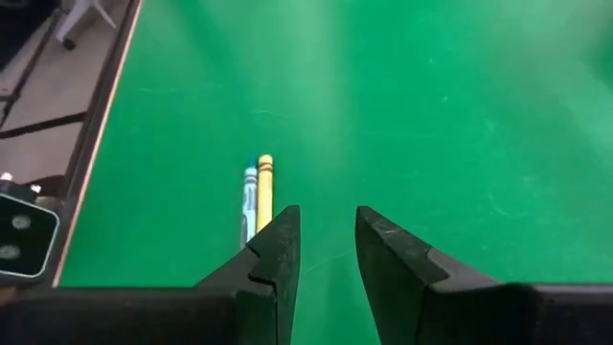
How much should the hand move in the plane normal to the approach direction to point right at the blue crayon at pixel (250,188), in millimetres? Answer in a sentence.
The alignment correction needed for the blue crayon at pixel (250,188) in the tool frame is 43 mm to the left and 20 mm down.
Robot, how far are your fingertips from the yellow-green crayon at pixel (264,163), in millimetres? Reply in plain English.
Straight-line range from the fingertips to the yellow-green crayon at pixel (264,163): 95 mm.
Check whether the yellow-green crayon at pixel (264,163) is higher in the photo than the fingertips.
Yes.
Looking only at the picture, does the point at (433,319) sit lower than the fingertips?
Yes.
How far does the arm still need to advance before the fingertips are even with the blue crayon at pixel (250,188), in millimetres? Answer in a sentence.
For the fingertips to be even with the blue crayon at pixel (250,188), the arm must advance 76 mm.
